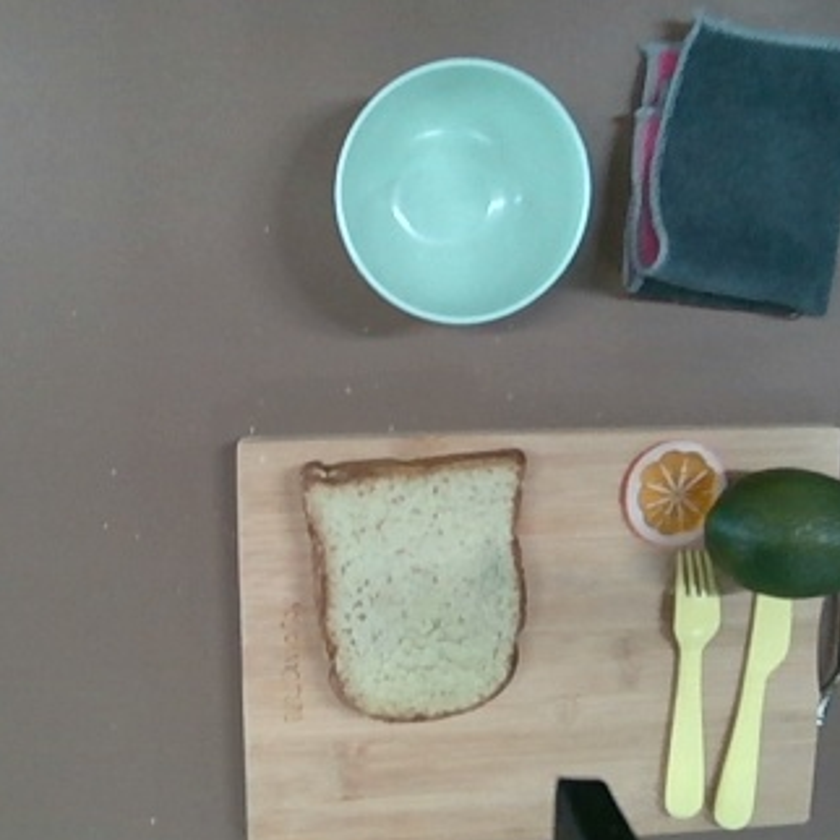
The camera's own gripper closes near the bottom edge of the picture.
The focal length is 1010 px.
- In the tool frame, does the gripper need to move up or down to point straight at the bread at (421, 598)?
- Down.
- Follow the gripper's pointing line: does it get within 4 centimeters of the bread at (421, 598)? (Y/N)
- N.
